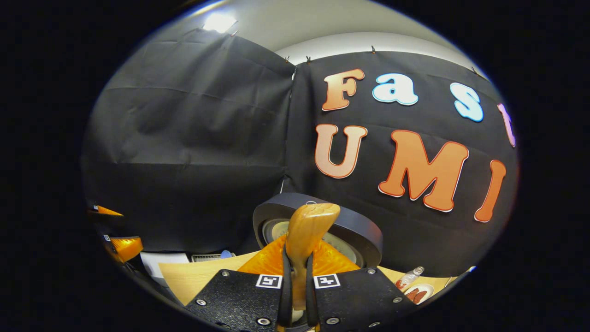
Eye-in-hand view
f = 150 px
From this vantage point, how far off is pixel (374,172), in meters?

The depth is 0.59 m.

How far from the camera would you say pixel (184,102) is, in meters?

I'd say 0.52 m.

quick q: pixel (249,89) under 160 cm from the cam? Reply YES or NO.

YES

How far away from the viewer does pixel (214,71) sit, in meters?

Its depth is about 0.57 m.

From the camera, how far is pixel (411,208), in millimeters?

It's 448 mm away.

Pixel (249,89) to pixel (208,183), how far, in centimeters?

It comes to 70 cm.

